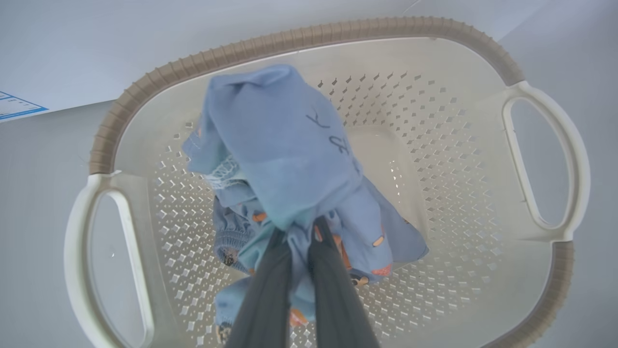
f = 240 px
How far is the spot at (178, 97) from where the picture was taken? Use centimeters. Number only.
13.7
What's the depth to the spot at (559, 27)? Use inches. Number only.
11.6
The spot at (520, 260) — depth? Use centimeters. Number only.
16.0
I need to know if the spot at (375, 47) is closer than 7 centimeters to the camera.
No
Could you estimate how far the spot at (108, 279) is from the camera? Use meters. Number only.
0.245
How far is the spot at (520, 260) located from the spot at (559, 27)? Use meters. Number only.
0.346
